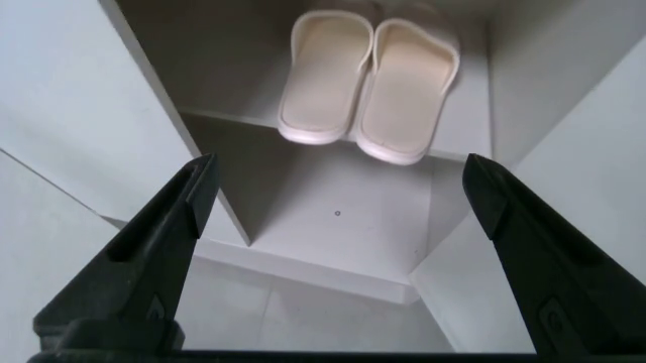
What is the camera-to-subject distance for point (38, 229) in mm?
690

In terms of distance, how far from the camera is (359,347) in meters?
0.592

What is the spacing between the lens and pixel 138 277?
74 mm

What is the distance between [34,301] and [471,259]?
2.513 feet

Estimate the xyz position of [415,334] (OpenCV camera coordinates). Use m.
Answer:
(0.170, 0.280, 0.597)

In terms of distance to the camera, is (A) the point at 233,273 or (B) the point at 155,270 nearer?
(B) the point at 155,270

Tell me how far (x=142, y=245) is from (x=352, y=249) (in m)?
0.449

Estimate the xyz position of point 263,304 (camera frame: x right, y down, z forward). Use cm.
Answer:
(-10.9, 23.5, 62.4)

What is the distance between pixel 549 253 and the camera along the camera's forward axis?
0.084 meters

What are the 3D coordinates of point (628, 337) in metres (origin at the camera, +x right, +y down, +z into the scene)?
(0.060, 0.031, 0.064)

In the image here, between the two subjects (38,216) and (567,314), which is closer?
(567,314)

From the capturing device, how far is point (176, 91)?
0.379m

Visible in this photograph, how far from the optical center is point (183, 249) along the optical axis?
0.100 metres

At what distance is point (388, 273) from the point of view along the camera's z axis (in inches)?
19.56

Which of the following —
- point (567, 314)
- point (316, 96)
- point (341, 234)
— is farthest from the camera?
point (341, 234)

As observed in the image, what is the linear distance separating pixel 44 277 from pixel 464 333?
2.481 feet

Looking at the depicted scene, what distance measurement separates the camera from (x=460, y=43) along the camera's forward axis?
1.289 ft

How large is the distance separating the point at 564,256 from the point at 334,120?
0.878ft

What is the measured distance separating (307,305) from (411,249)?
0.781 feet

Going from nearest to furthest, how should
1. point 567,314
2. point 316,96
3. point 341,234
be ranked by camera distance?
point 567,314 < point 316,96 < point 341,234

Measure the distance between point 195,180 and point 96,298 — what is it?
0.049 metres

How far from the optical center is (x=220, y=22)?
43.1 cm

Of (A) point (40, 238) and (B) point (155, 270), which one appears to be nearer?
(B) point (155, 270)
